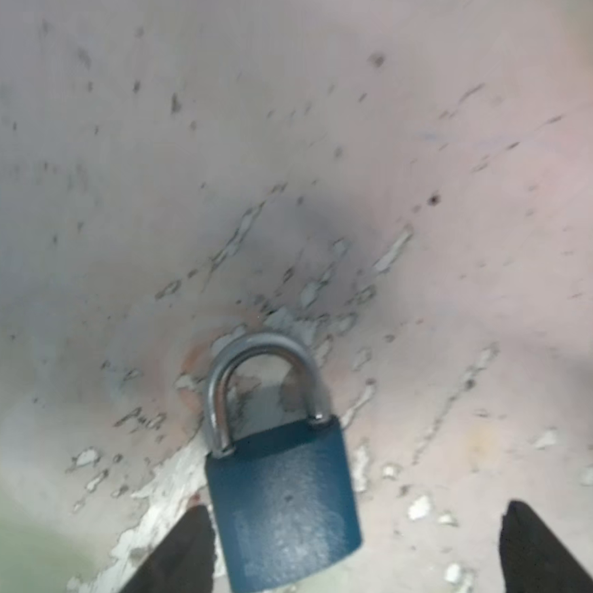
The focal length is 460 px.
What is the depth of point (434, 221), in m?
0.140
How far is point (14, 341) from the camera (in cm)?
11.5
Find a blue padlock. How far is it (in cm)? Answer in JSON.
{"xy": [284, 494], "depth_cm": 12.0}
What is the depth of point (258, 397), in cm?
13.1
